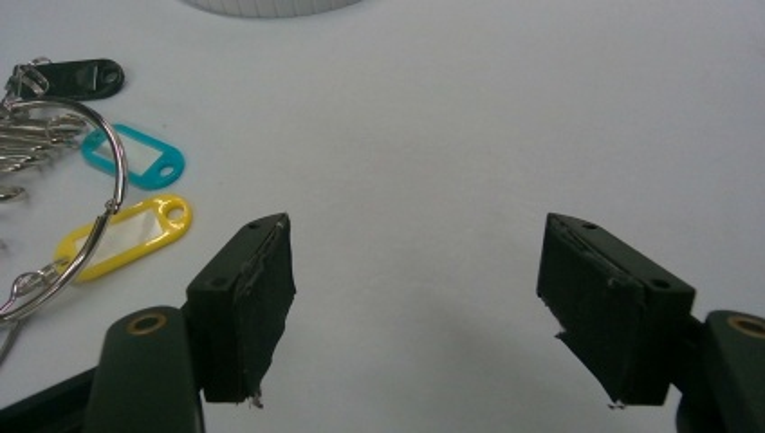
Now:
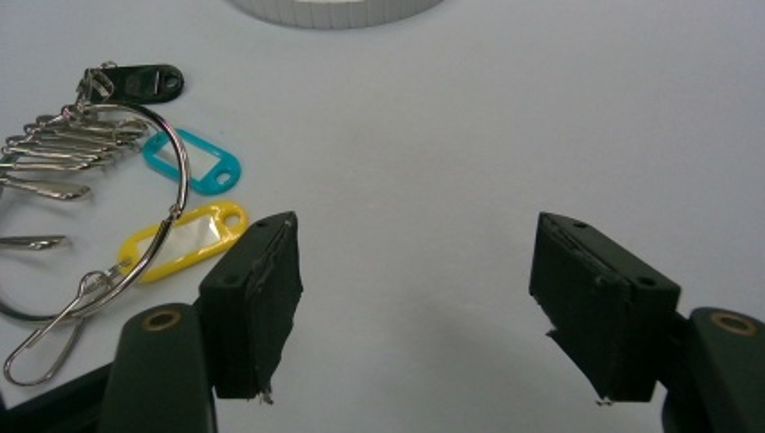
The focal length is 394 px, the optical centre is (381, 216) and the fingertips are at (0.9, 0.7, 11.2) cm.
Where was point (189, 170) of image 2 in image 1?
[126, 166]
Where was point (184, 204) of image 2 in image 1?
[122, 199]
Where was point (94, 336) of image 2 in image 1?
[31, 339]
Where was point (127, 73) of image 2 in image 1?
[62, 68]
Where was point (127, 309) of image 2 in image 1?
[67, 309]
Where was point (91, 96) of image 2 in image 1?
[21, 93]
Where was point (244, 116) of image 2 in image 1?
[187, 108]
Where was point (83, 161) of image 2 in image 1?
[16, 161]
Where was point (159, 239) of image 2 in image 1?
[95, 235]
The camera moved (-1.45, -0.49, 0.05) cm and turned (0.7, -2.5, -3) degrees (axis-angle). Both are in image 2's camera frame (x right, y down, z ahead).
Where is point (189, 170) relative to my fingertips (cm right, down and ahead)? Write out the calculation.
Same point in image 1: (126, 166)
Lens distortion: small
Without the rotation = (126, 166) rotated by (-0.7, 2.5, 3) degrees = (153, 160)
Parallax in x = 153 − 189 = -36 px
Pixels from centre = 153 − 381 = -228 px
Depth = (focal length × move right − pixels from centre × move ahead) / parallax = (394 × (-1.45) − (-228) × 0.05) / (-36) = (-571.3 − (-11.4)) / (-36) = -559.9 / (-36) = 15.6 cm
Right of the camera = (x − centre x) × depth / focal length = (189 − 381) × 15.6 / 394 = -7.6 cm
Down from the camera = (y − centre y) × depth / focal length = (170 − 216) × 15.6 / 394 = -1.8 cm
From the fingertips = (right, down, depth) − fingertips = (-7.6, -1.8, 15.6) − (0.9, 0.7, 11.2) = (-8.5, -2.5, 4.4) cm
Is that point where the fingertips would close? no
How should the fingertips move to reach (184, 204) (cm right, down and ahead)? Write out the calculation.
Same point in image 1: (122, 199)
Lens distortion: small
Without the rotation = (122, 199) rotated by (-0.7, 2.5, 3) degrees = (147, 191)
Parallax in x = 147 − 184 = -37 px
Pixels from centre = 147 − 381 = -234 px
Depth = (focal length × move right − pixels from centre × move ahead) / parallax = (394 × (-1.45) − (-234) × 0.05) / (-37) = (-571.3 − (-11.7)) / (-37) = -559.6 / (-37) = 15.1 cm
Right of the camera = (x − centre x) × depth / focal length = (184 − 381) × 15.1 / 394 = -7.5 cm
Down from the camera = (y − centre y) × depth / focal length = (204 − 216) × 15.1 / 394 = -0.5 cm
From the fingertips = (right, down, depth) − fingertips = (-7.5, -0.5, 15.1) − (0.9, 0.7, 11.2) = (-8.4, -1.2, 3.9) cm
Is that point where the fingertips would close? no
